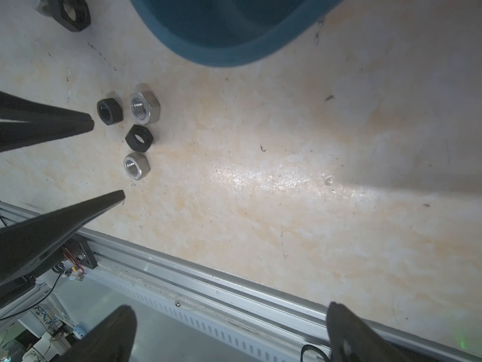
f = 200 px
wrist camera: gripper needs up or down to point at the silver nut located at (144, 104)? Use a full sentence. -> Pointing the TCP at the silver nut located at (144, 104) means moving it in the image up.
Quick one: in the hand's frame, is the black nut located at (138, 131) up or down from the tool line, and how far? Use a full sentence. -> In the gripper's frame, the vertical correction needed to align with the black nut located at (138, 131) is 52 millimetres up.
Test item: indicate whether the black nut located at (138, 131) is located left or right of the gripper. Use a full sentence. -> To center on the black nut located at (138, 131), the arm must translate left.
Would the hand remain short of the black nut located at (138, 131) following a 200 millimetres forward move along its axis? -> No
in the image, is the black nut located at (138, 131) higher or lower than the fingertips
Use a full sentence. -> In the image, the black nut located at (138, 131) appears higher than the fingertips.
